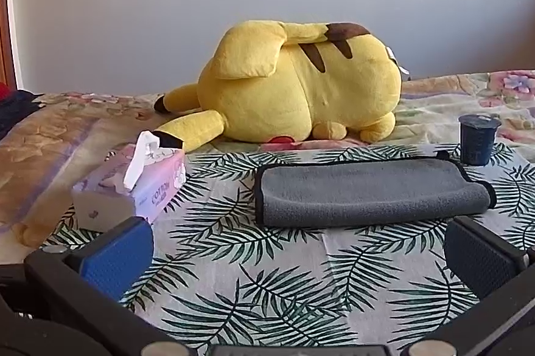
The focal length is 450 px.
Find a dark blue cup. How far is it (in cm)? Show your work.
Position in the image: (478, 139)
Opposite edges: (479, 114), (479, 166)
Size in pixels = 166 - 114 = 52 px
True size ≈ 8.1 cm
Distance from the camera = focal length * true size / size in pixels = 450 * 8.1 / 52 = 70.1 cm
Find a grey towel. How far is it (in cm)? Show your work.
Position in the image: (368, 191)
Opposite edges: (255, 199), (489, 187)
Size in pixels = sqrt((489 - 255)^2 + (199 - 187)^2) = 234 px
True size ≈ 28.4 cm
Distance from the camera = focal length * true size / size in pixels = 450 * 28.4 / 234 = 54.6 cm
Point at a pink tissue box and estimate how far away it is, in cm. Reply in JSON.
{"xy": [140, 191], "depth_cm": 47.2}
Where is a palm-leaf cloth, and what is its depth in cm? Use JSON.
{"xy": [274, 279], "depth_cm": 40.8}
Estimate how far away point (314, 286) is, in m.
0.398
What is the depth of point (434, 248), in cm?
45.3
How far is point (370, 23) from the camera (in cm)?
181.8
